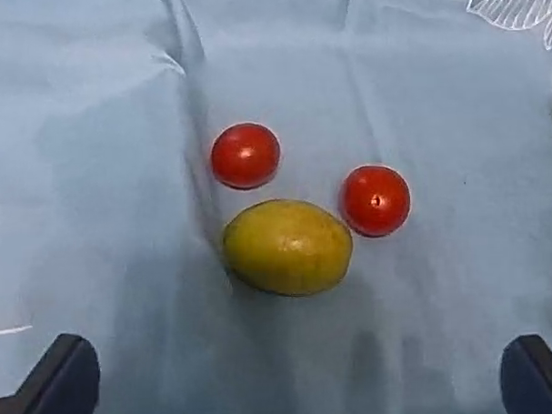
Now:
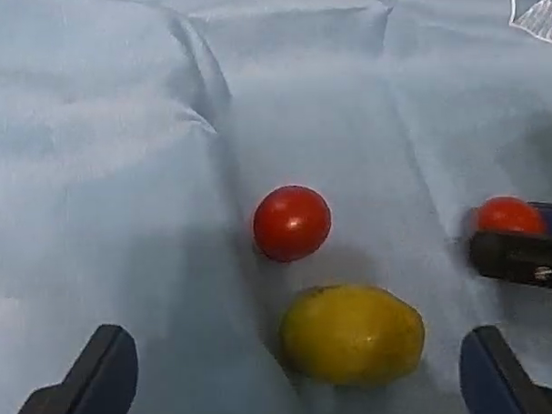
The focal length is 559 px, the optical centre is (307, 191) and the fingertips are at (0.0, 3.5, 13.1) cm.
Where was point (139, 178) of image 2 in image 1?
[116, 110]
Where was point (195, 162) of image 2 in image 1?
[164, 97]
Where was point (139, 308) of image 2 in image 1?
[106, 219]
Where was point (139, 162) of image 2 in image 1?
[117, 96]
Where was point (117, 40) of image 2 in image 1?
[110, 1]
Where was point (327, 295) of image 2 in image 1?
[266, 206]
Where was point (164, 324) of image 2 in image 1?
[126, 230]
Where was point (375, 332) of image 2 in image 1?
[303, 236]
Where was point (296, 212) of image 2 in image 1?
[248, 144]
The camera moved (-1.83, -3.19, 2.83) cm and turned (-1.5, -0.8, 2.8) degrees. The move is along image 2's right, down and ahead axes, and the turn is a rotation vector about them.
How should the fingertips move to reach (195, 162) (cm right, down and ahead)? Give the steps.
In image 1: (164, 97)
Lens distortion: small
With the camera's turn undone = (164, 97) rotated by (1.5, 0.8, -2.8) degrees = (167, 89)
Shift in y = 89 - 162 = -73 px
Pixels from centre = 89 - 191 = -102 px
Depth = (focal length * move down - pixels from centre * move ahead) / shift = (559 * (-3.19) - (-102) * 2.83) / (-73) = (-1783.21 - (-288.66)) / (-73) = -1494.55 / (-73) = 20.5 cm
Right of the camera = (x - centre x) * depth / focal length = (195 - 307) * 20.5 / 559 = -4.1 cm
Down from the camera = (y - centre y) * depth / focal length = (162 - 191) * 20.5 / 559 = -1.1 cm
Offset = (right, down, depth) - fingertips = (-4.1, -1.1, 20.5) - (0.0, 3.5, 13.1) = (-4.1, -4.6, 7.4) cm
Between the fingers? no
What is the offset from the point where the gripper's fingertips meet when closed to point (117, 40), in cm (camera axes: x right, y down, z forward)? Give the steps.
In image 1: (110, 1)
Lens distortion: too large to triangulate
Depth by eye ≈ 22.9 cm
Right of the camera ≈ -8.3 cm
Down from the camera ≈ -6.6 cm
Offset = (right, down, depth) - fingertips = (-8.3, -6.6, 22.9) - (0.0, 3.5, 13.1) = (-8.3, -10.1, 9.8) cm
Between the fingers? no
